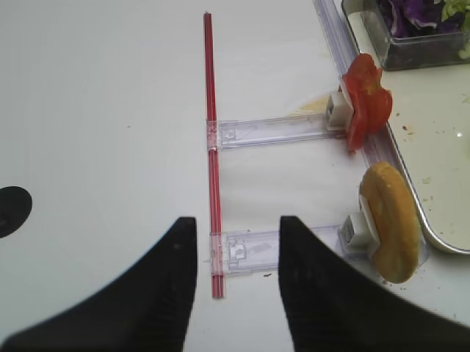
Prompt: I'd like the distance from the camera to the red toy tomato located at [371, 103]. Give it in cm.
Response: The z-distance from the camera to the red toy tomato located at [371, 103] is 35.7 cm.

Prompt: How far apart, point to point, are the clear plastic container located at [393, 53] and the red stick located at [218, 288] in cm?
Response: The red stick located at [218, 288] lies at a distance from the clear plastic container located at [393, 53] of about 32.5 cm.

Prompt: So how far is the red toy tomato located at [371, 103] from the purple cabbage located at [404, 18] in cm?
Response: The purple cabbage located at [404, 18] lies at a distance from the red toy tomato located at [371, 103] of about 17.2 cm.

